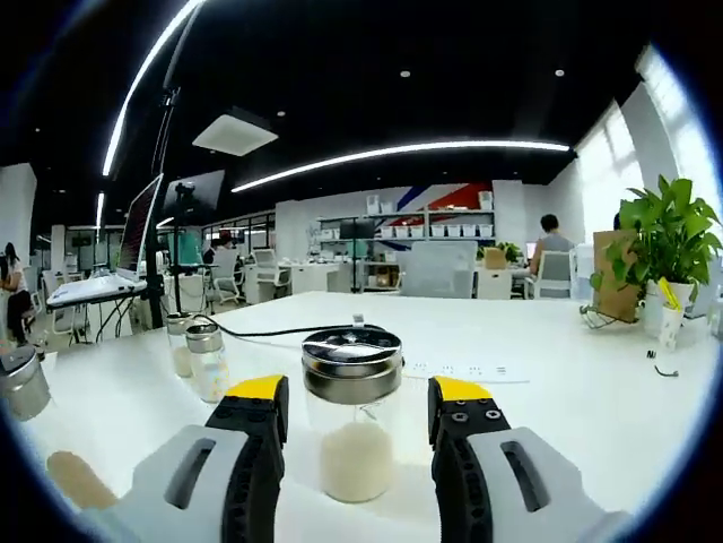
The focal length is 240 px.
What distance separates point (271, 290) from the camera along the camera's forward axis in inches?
143.30

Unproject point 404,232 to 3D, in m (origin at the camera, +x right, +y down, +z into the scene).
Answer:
(0.971, -0.806, 4.977)

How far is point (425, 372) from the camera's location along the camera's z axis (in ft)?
1.027

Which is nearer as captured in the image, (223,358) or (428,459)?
(428,459)

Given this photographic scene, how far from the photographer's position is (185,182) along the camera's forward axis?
1385 mm

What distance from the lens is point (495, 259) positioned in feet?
8.126

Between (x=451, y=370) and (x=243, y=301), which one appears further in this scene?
(x=243, y=301)

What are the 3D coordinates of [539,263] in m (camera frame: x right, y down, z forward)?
(1.818, -0.074, 1.906)

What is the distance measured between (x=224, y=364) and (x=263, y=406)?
0.215 m

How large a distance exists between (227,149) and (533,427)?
3.886m

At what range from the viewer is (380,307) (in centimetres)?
77.5

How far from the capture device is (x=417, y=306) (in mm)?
768

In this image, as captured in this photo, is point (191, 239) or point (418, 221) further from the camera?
point (418, 221)

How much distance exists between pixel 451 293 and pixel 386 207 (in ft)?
13.868

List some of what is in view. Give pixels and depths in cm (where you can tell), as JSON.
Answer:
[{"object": "white table", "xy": [565, 396]}, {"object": "potted plant", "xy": [667, 255]}, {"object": "clear seasoning bottle", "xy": [353, 436]}, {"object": "black cable", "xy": [285, 332]}, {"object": "printed paper strip", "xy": [475, 370], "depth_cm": 30.2}]

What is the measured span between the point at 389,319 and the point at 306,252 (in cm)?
473.7

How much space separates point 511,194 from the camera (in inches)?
156.12

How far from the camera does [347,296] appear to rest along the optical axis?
96.4 cm
